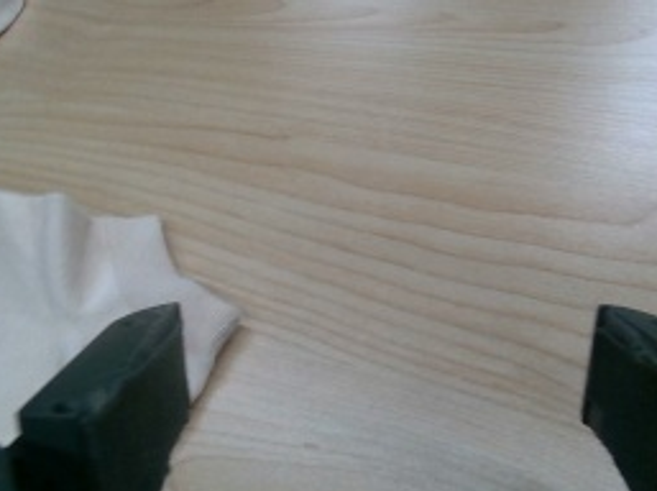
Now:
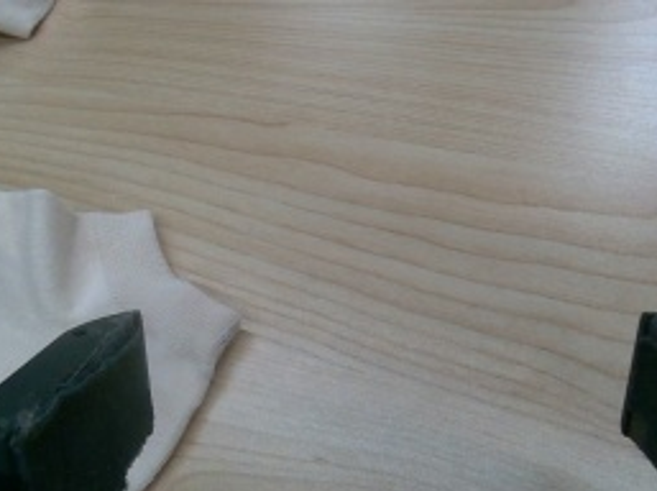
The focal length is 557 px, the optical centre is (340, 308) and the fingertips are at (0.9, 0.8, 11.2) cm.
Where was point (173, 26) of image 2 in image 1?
[184, 47]
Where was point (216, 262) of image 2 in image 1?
[218, 263]
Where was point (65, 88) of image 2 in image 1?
[81, 103]
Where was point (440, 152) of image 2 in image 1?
[434, 163]
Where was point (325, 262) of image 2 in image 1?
[321, 264]
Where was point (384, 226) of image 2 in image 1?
[378, 231]
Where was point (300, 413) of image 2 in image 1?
[293, 402]
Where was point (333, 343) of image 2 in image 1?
[326, 339]
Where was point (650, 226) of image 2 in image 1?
[629, 232]
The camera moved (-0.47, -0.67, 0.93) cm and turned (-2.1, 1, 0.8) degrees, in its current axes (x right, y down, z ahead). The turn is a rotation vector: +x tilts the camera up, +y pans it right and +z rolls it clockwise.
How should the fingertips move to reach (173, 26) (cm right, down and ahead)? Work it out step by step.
Match in image 1: (184, 47)
Lens distortion: small
With the camera's turn undone = (184, 47) rotated by (2.1, -1, -0.8) degrees = (167, 23)
Shift in x = 167 - 173 = -6 px, too small to triangulate
Estimated depth: about 25.2 cm
Right of the camera = (x - centre x) * depth / focal length = (173 - 340) * 25.2 / 557 = -7.6 cm
Down from the camera = (y - centre y) * depth / focal length = (26 - 308) * 25.2 / 557 = -12.8 cm
Offset = (right, down, depth) - fingertips = (-7.6, -12.8, 25.2) - (0.9, 0.8, 11.2) = (-8.5, -13.6, 14.0) cm
If I closed now, would that point be between the fingertips? no
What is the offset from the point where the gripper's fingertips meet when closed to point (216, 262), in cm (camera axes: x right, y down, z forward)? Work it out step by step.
Match in image 1: (218, 263)
Lens distortion: small
With the camera's turn undone = (218, 263) rotated by (2.1, -1, -0.8) degrees = (207, 244)
Shift in y = 244 - 262 = -18 px
Pixels from centre = 244 - 308 = -64 px
Depth = (focal length * move down - pixels from centre * move ahead) / shift = (557 * (-0.67) - (-64) * 0.93) / (-18) = (-373.19 - (-59.52)) / (-18) = -313.67 / (-18) = 17.4 cm
Right of the camera = (x - centre x) * depth / focal length = (216 - 340) * 17.4 / 557 = -3.9 cm
Down from the camera = (y - centre y) * depth / focal length = (262 - 308) * 17.4 / 557 = -1.4 cm
Offset = (right, down, depth) - fingertips = (-3.9, -1.4, 17.4) - (0.9, 0.8, 11.2) = (-4.8, -2.2, 6.2) cm
If I closed now, would that point be between the fingertips? no
